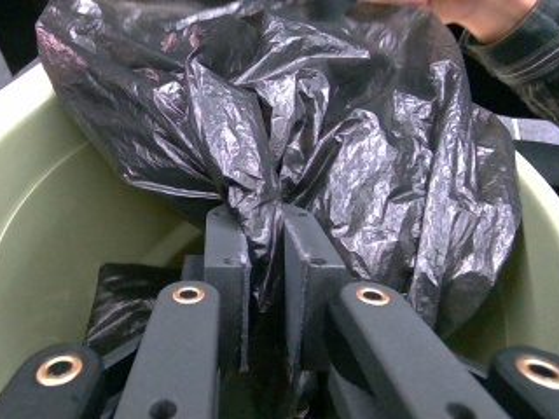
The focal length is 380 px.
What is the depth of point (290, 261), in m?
0.088
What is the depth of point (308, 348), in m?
0.084
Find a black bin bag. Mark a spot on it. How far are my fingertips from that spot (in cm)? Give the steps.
Where the fingertips would meet: at (255, 234), depth ≈ 11.4 cm
Black bin bag: at (252, 105), depth ≈ 12.3 cm
Ahead = object depth − fingertip depth = 12.3 − 11.4 = 0.9 cm
Right of the fingertips ≈ 0.0 cm
Down from the fingertips ≈ -4.1 cm
Distance = √(ahead² + right² + down²) = √(0.9² + 0.0² + (-4.1)²) = 4.2 cm
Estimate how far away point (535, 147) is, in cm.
45.2
